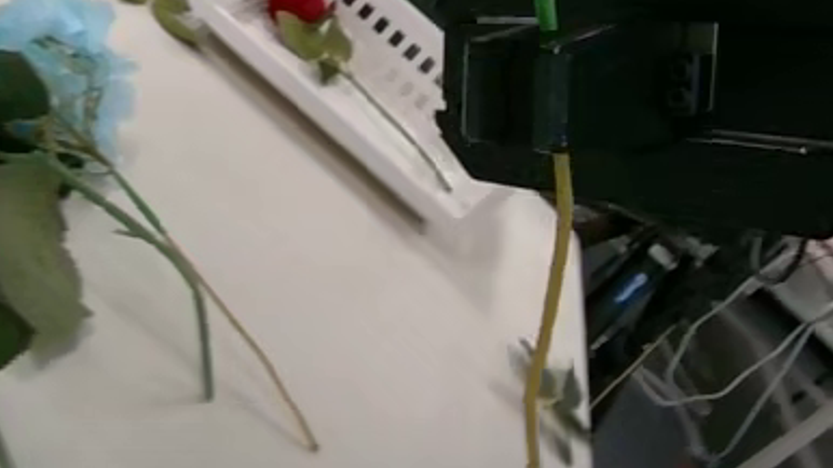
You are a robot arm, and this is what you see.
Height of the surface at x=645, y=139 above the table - 0.283 metres
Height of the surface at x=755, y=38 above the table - 0.315 metres
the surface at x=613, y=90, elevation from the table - 0.288 metres
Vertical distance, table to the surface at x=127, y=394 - 0.000 metres
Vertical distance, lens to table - 0.308 metres
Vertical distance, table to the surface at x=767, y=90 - 0.308 metres
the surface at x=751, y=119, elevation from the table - 0.301 metres
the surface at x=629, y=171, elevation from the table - 0.274 metres
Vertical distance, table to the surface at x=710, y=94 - 0.299 metres
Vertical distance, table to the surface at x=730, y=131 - 0.296 metres
